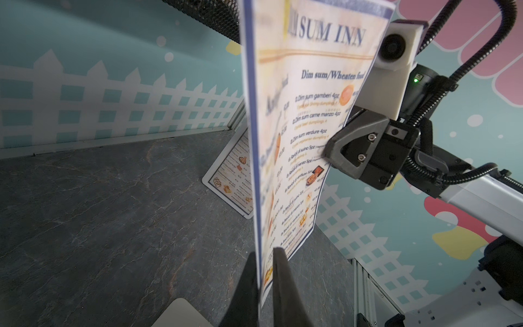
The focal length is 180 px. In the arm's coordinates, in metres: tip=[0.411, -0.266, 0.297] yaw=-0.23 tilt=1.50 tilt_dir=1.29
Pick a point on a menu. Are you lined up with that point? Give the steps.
Menu: at (311, 42)
Where the gripper would land, going straight down: below the picture
Gap right in the picture ≈ -0.035 m
Gap up in the picture ≈ 0.048 m
Picture right, in the arm's axes = (cos(yaw), sin(yaw)) = (cos(-0.23), sin(-0.23)) = (0.974, -0.228)
Picture up, in the arm's axes = (-sin(yaw), cos(yaw)) = (0.228, 0.974)
Move = gap right × picture right + gap up × picture up = -0.035 × (0.974, -0.228) + 0.048 × (0.228, 0.974) = (-0.023, 0.055) m
Target = tip + move = (0.411, -0.266) + (-0.023, 0.055) = (0.388, -0.211) m
Distance to move = √((-0.023)² + 0.055²) = 0.060 m
Lined up (within 0.02 m)? 0.060 ≥ 0.02, so no
